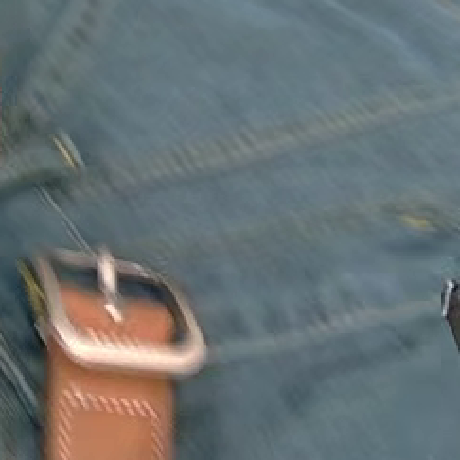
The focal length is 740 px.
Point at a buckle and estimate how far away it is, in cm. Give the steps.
Position in the image: (178, 358)
Edges: (44, 304), (196, 318)
Span in the image = √((196 − 44)² + (318 − 304)²) = 153 px
Real span ≈ 4.1 cm
Distance from the camera = focal length × real span / span in the image = 740 × 4.1 / 153 = 19.8 cm
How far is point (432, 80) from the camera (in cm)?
29.1
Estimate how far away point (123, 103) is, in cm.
24.9
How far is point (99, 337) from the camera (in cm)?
18.4
